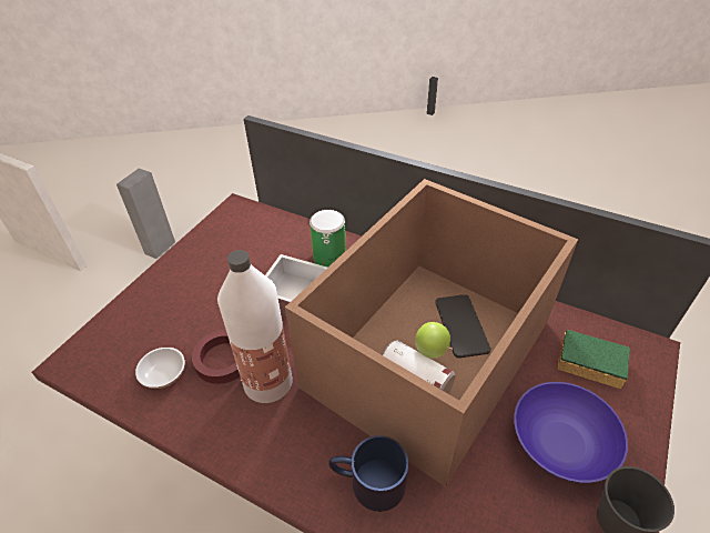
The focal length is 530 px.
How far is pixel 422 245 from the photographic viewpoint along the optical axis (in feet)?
3.638

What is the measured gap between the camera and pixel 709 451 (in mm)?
1787

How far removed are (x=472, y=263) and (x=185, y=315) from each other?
0.586 meters

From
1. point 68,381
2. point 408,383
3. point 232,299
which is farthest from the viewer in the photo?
point 68,381

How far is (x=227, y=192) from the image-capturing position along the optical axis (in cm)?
287.7

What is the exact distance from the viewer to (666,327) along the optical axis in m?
1.121

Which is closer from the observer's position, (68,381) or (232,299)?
(232,299)

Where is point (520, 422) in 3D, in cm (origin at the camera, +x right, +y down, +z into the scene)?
(27.1, 25.4, 85.9)

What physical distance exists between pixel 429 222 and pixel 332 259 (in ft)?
0.742

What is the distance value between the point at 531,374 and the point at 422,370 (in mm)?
220

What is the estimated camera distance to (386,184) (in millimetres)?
1237

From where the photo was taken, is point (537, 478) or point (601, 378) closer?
point (537, 478)

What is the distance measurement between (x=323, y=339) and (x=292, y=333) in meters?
0.075

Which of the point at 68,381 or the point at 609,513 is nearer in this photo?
the point at 609,513

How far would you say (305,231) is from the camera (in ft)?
4.088

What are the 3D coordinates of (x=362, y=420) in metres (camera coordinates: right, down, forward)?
(0.012, 0.250, 0.857)

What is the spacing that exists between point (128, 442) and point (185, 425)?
3.728 ft

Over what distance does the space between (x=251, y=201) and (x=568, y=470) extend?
3.021ft

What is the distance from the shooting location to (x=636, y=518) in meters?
0.771

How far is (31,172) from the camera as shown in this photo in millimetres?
2087

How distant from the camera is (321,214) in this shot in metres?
1.115

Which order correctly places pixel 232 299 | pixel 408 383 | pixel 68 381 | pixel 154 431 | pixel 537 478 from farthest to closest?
1. pixel 68 381
2. pixel 154 431
3. pixel 537 478
4. pixel 232 299
5. pixel 408 383

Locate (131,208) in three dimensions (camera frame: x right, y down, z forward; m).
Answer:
(-0.981, -0.256, 2.311)
